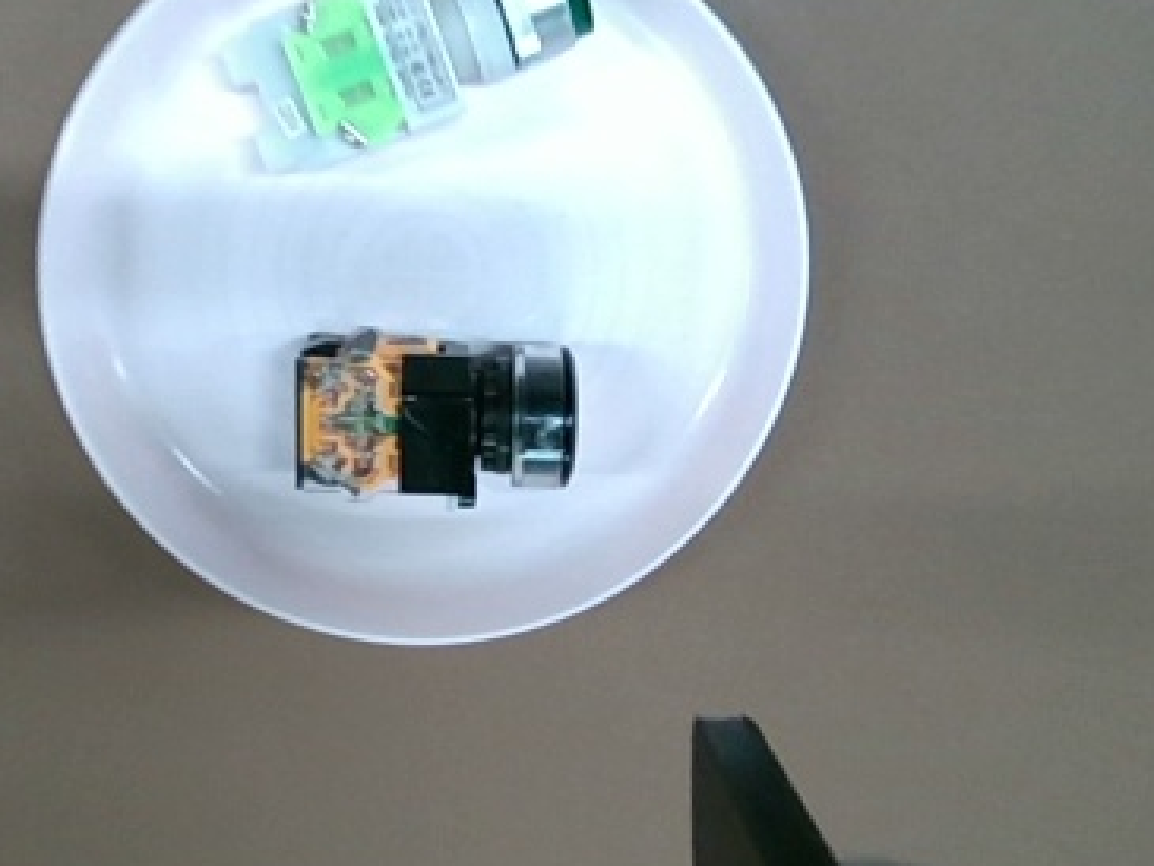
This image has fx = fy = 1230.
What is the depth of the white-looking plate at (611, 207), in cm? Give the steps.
Physical span ~ 18.3 cm
Opposite edges: (39, 265), (807, 265)
Span in the image = 807 - 39 = 768 px
Depth = focal length * physical span / span in the image = 1230 * 18.3 / 768 = 29.3 cm
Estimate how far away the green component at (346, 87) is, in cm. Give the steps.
Physical span ~ 3.4 cm
Opposite edges: (313, 0), (368, 144)
Span in the image = sqrt((368 - 313)**2 + (144 - 0)**2) = 154 px
Depth = focal length * physical span / span in the image = 1230 * 3.4 / 154 = 27.2 cm
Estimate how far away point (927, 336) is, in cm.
31.5
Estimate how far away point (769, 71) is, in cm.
30.2
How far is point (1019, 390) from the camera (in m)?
0.318
